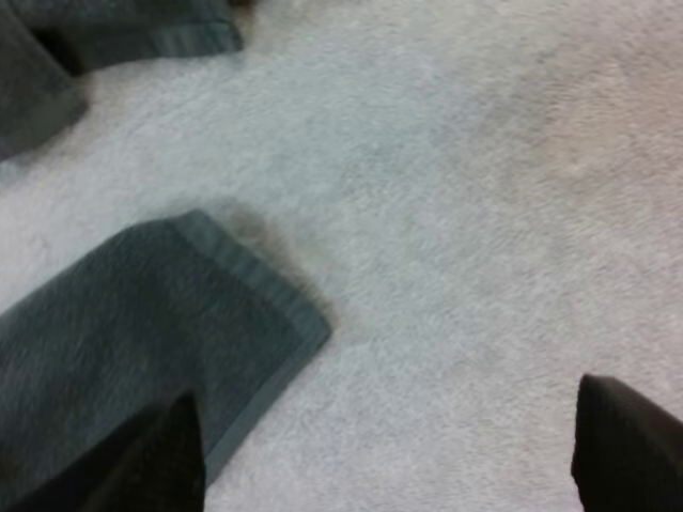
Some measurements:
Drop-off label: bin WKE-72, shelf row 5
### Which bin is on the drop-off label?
The drop-off label says bin WKE-72.

### the depth at the spot at pixel (532, 45), in inches? Roughly is fine. Return JSON.
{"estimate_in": 10}

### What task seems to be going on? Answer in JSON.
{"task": "handling or folding a dark cloth", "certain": false}

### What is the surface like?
It is a pale, fuzzy, fabric-like surface.

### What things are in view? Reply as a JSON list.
["dark grey-green cloth with a hemmed edge", "dark fabric at the top left", "pale fuzzy surface", "black gripper fingers"]

### Find the depth of the point at (96, 36). Measure in inches. Roughly is fine. Return JSON.
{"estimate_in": 11}

